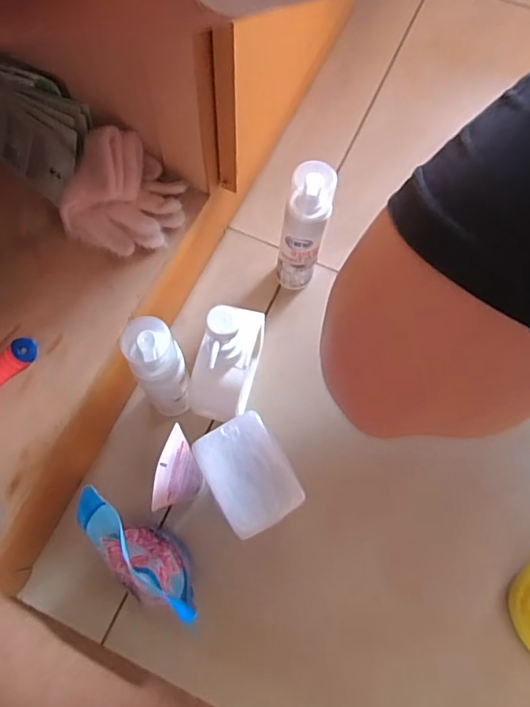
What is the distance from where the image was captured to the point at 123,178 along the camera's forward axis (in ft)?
1.579

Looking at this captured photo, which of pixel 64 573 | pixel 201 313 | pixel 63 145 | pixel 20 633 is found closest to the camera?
pixel 20 633

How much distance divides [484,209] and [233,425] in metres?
0.229

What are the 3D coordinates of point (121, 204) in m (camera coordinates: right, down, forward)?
(-0.147, -0.153, 0.494)

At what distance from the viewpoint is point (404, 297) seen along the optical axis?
0.361 m

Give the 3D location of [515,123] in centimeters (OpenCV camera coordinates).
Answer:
(17.3, -16.1, 34.9)

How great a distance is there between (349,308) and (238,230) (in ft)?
1.028

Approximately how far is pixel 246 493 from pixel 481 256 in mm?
226

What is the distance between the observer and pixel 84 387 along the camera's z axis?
0.461 meters

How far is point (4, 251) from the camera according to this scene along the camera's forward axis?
50.0 cm

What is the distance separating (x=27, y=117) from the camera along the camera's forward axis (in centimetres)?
50.0

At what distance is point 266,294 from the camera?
2.071 feet

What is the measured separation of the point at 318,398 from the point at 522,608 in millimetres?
284

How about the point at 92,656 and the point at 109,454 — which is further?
the point at 109,454

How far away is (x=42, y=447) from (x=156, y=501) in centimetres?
11.7

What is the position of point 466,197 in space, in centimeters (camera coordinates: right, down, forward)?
(13.5, -10.6, 33.9)

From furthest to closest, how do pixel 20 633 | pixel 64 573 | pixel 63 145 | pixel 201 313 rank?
1. pixel 201 313
2. pixel 64 573
3. pixel 63 145
4. pixel 20 633

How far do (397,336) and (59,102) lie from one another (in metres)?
0.410

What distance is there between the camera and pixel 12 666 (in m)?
0.286

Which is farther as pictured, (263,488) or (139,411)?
(139,411)

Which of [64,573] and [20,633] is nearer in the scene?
[20,633]

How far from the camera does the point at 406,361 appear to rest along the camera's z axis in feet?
1.192

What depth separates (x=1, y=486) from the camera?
0.422 meters
